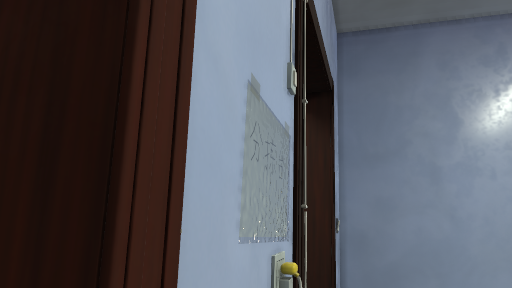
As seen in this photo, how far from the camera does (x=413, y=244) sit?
2.155 metres

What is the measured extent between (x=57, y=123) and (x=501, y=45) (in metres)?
2.666

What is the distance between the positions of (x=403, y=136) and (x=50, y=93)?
91.03 inches

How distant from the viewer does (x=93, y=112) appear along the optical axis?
0.816 feet

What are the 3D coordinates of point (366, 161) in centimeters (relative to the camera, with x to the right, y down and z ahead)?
(73.1, 11.6, 232.8)

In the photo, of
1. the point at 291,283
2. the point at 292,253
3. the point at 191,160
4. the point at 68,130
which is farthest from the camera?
the point at 292,253

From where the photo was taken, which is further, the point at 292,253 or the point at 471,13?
the point at 471,13

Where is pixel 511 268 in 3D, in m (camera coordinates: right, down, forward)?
(1.443, 0.703, 1.988)

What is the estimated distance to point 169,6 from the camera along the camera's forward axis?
0.296 m

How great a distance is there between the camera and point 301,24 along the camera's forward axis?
0.942m

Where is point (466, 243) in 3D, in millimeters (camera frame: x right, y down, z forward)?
(1240, 586, 2075)

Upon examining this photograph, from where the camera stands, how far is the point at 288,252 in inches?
30.56

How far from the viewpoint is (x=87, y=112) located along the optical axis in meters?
0.250

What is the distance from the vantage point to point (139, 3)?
0.258 meters

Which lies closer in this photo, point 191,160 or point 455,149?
point 191,160

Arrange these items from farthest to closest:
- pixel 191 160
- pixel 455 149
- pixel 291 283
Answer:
pixel 455 149, pixel 291 283, pixel 191 160

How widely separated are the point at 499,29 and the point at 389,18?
2.226ft

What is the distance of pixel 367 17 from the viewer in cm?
234.3

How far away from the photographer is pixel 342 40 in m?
2.536

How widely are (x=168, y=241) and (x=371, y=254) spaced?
2.180 meters

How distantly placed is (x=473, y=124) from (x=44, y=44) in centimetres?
243.7

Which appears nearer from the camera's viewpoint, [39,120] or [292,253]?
[39,120]

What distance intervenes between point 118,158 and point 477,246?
7.748 ft
